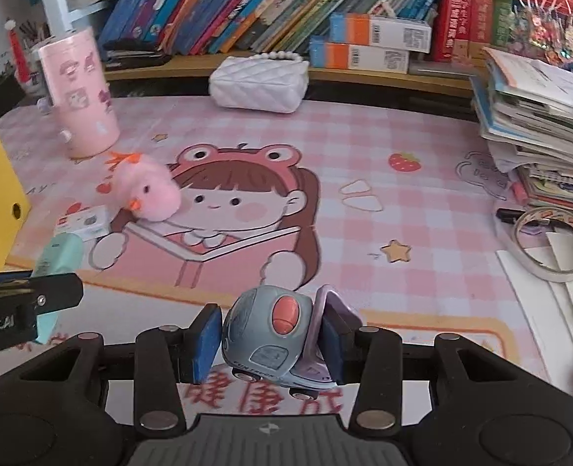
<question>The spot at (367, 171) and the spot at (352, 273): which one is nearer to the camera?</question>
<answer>spot at (352, 273)</answer>
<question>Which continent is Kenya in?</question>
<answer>Kenya is in Africa.</answer>
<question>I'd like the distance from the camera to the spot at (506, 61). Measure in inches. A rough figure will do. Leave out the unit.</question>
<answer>13</answer>
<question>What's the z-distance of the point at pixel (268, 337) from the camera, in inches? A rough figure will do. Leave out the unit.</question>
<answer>5</answer>
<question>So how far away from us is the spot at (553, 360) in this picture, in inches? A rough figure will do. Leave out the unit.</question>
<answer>8</answer>
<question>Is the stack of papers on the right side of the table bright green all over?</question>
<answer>No, it's mostly white and grey.</answer>
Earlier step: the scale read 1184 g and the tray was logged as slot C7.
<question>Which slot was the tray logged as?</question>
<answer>Slot C7</answer>
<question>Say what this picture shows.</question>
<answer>It shows a black gripper at a rounded grey-blue and white object on a spotted, pinkish table with books and papers around it.</answer>
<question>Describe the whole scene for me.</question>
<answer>Black gripper fingers reach over a pinkish tabletop covered in small spots and printed shapes, with a rounded grey-blue and white object between them. Around the table are a pink cylinder, a small pink rounded item and a stack of papers. A wooden shelf with a row of books runs along the back.</answer>
